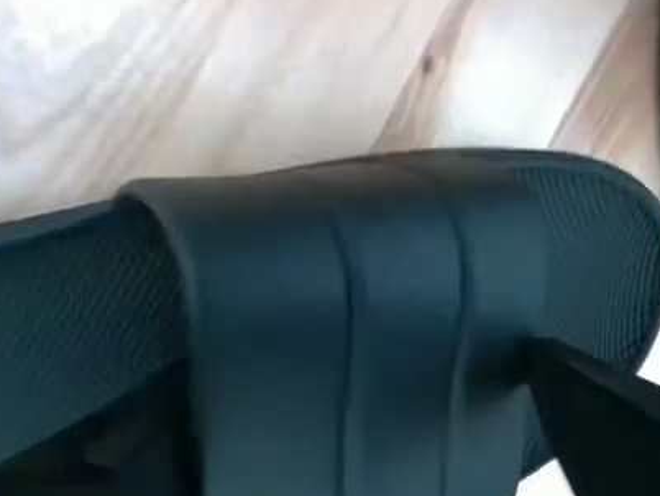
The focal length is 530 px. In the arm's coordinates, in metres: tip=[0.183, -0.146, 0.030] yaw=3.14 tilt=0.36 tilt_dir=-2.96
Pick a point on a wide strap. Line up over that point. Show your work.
Wide strap: pixel (347, 326)
Spot straight below the gripper: (384, 358)
Offset right in the image ≈ -0.012 m
Offset up in the image ≈ 0.014 m
Image right, in the arm's axes = (cos(yaw), sin(yaw)) = (cos(3.14), sin(3.14)) = (-1.000, 0.002)
Image up, in the arm's axes = (-sin(yaw), cos(yaw)) = (-0.002, -1.000)
Move = offset right × image right + offset up × image up = -0.012 × (-1.000, 0.002) + 0.014 × (-0.002, -1.000) = (0.012, -0.014) m
Target = tip + move = (0.183, -0.146) + (0.012, -0.014) = (0.195, -0.160) m
Distance to move = √(0.012² + (-0.014)²) = 0.018 m
Lined up before the move (within 0.02 m)? 0.018 < 0.02, so yes
